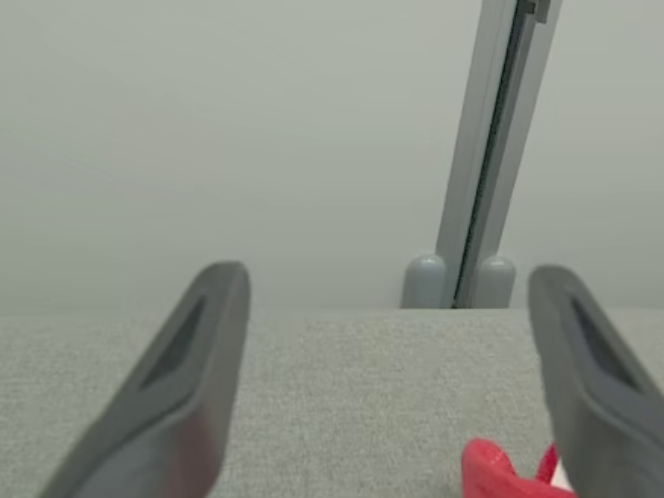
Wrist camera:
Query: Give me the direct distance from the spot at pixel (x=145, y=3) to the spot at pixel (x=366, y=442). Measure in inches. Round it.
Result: 16 inches
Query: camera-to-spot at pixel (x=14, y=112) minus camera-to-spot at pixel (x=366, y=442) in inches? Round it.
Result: 12 inches
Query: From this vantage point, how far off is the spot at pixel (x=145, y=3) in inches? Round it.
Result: 23 inches
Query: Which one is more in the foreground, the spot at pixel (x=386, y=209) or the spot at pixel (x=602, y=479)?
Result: The spot at pixel (x=602, y=479)
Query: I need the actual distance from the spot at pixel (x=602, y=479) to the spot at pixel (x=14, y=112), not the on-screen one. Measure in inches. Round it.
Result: 24 inches
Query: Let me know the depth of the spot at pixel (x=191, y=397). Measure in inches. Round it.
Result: 3 inches
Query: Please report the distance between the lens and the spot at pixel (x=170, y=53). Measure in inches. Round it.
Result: 24 inches
